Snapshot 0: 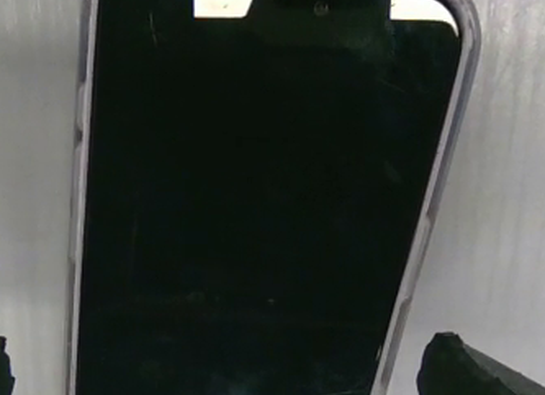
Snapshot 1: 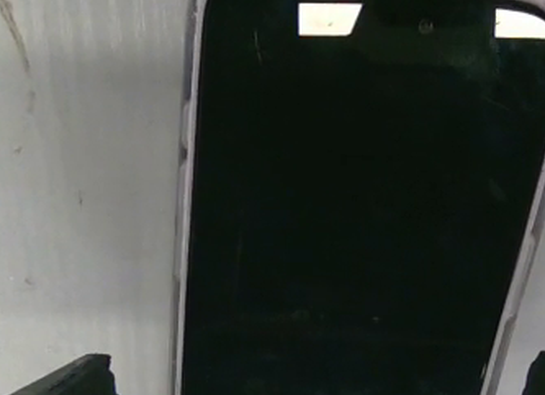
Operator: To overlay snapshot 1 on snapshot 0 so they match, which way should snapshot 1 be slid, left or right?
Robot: left
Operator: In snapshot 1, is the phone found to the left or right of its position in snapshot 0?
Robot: right
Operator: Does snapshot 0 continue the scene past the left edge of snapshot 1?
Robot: no
